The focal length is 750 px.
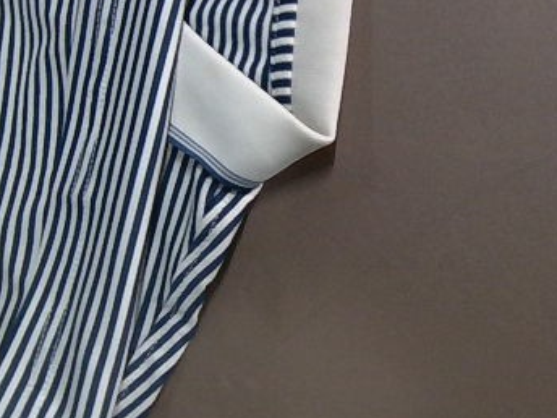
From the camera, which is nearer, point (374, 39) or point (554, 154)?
point (554, 154)

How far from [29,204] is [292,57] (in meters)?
0.13

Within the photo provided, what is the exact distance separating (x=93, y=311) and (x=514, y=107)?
0.18 meters

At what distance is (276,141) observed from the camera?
0.29 meters

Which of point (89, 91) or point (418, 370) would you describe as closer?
point (418, 370)

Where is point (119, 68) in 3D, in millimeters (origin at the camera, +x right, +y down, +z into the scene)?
(-66, -59, 320)

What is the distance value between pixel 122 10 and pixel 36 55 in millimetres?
50

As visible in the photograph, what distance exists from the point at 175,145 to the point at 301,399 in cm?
11.3

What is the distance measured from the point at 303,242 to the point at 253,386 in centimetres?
6.0

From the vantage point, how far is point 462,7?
28.0cm

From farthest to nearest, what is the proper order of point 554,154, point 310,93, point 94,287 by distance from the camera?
1. point 94,287
2. point 310,93
3. point 554,154

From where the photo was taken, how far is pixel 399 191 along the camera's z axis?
0.28 metres

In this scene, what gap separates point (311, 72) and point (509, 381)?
0.449 ft

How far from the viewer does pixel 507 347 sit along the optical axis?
26.3cm

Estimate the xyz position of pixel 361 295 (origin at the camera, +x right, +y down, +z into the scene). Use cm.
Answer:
(3.2, 3.3, 28.5)

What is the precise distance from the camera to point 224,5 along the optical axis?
1.039 feet

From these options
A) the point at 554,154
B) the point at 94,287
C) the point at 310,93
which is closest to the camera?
the point at 554,154

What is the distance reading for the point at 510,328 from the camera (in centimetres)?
26.3

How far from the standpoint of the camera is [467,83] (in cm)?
27.7

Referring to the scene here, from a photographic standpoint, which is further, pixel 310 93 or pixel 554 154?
pixel 310 93

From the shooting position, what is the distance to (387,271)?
0.925 feet

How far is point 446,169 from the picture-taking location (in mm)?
277

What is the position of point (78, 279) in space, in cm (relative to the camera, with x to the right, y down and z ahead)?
(-8.2, 2.9, 32.2)
